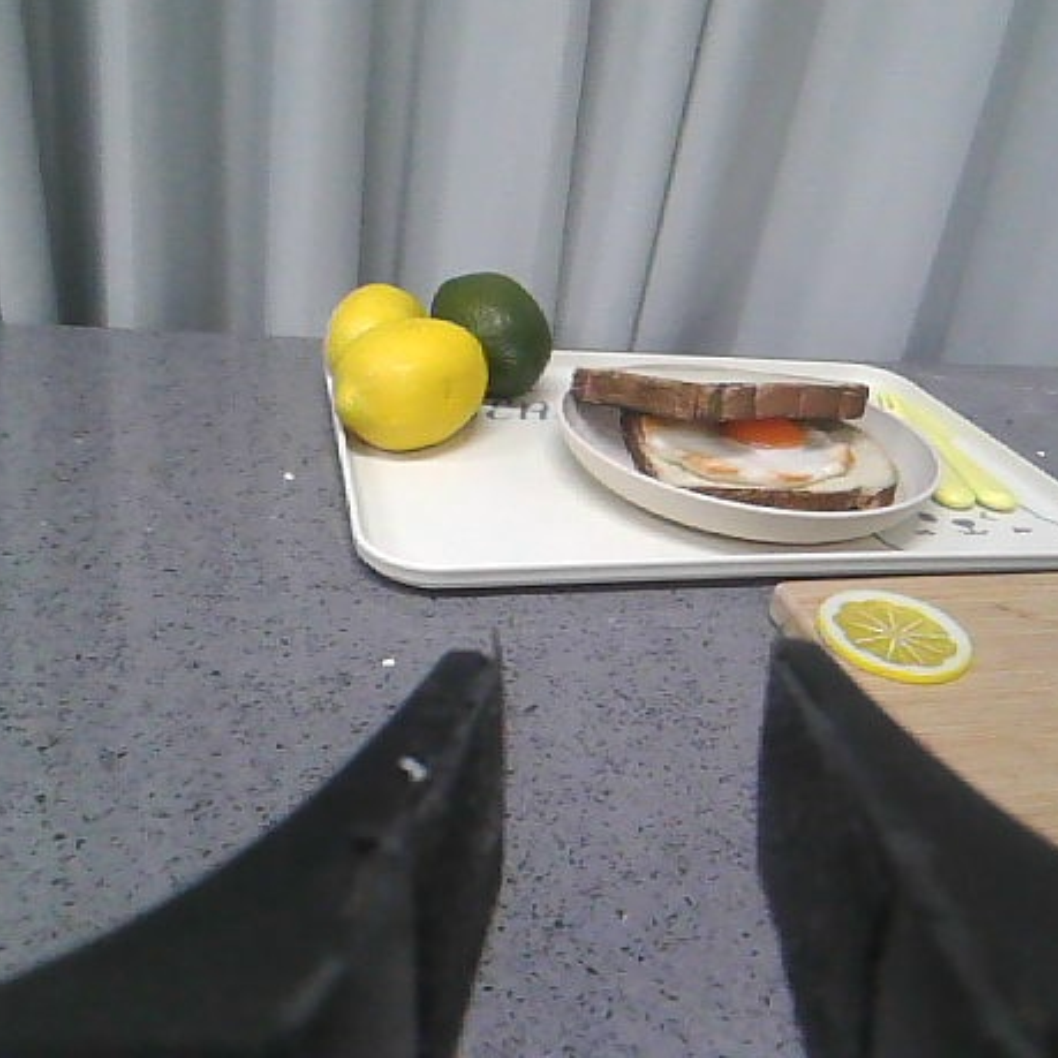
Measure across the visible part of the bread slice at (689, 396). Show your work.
True span ≈ 15.5 cm
Endpoints: (572, 390), (866, 407)
Span in the image = √((866 - 572)² + (407 - 390)²) = 294 px
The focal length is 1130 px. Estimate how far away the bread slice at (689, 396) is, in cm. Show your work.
Distance from the camera = focal length · true span / span in the image = 1130 · 15.5 / 294 = 59.6 cm
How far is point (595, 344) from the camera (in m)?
0.785
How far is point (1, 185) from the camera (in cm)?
63.5
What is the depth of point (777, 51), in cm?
75.0
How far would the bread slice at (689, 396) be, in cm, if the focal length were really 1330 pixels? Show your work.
Distance from the camera = focal length · true span / span in the image = 1330 · 15.5 / 294 = 70.1 cm
